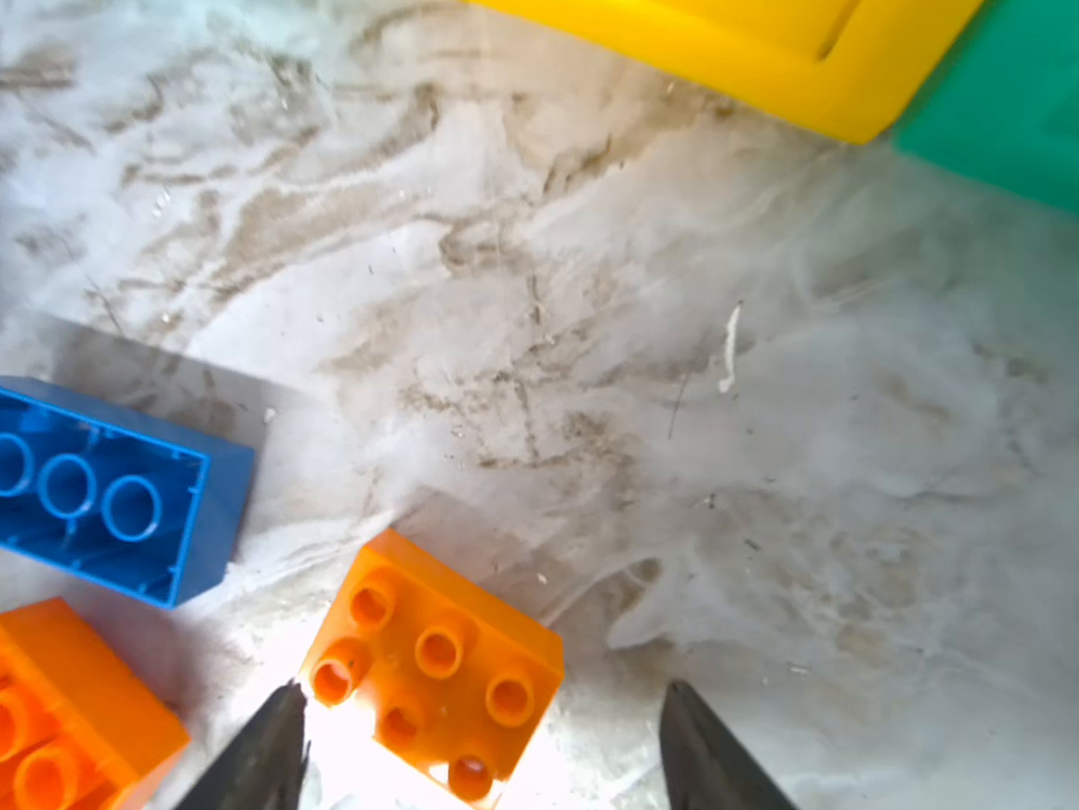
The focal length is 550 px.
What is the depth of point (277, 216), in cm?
13.9
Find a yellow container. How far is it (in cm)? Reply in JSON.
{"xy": [805, 9], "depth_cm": 8.7}
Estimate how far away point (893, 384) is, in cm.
12.1
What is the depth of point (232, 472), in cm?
12.8
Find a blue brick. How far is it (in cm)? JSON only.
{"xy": [113, 494], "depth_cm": 12.1}
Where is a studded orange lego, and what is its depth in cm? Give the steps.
Location: (426, 652)
Edges: (332, 605), (533, 732)
Size in pixels = sqrt((533 - 332)^2 + (732 - 605)^2) = 238 px
True size ≈ 4.5 cm
Depth = focal length * true size / size in pixels = 550 * 4.5 / 238 = 10.4 cm
